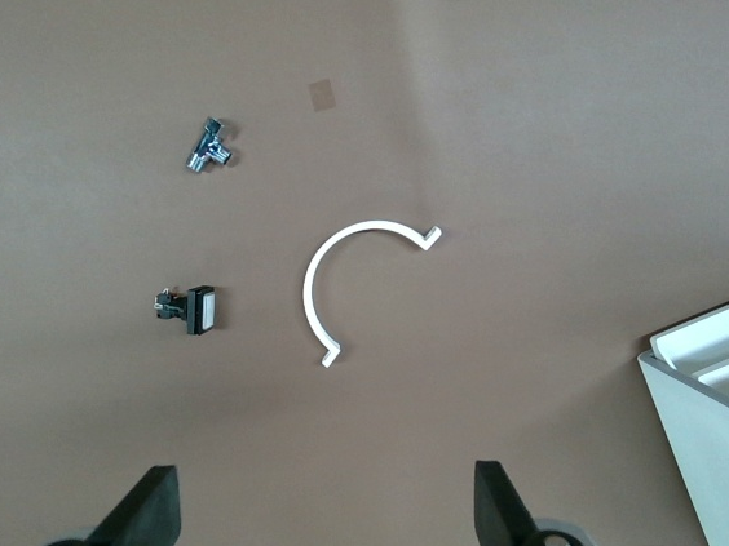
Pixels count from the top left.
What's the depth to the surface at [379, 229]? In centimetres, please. 56.0 centimetres
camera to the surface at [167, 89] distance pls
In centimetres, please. 53.5 centimetres
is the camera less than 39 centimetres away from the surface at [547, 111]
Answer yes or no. No
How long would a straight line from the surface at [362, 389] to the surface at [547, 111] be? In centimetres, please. 37.2 centimetres
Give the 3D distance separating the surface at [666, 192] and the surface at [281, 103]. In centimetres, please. 43.7 centimetres
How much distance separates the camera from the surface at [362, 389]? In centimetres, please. 58.5 centimetres
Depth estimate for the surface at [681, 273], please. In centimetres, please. 57.3 centimetres
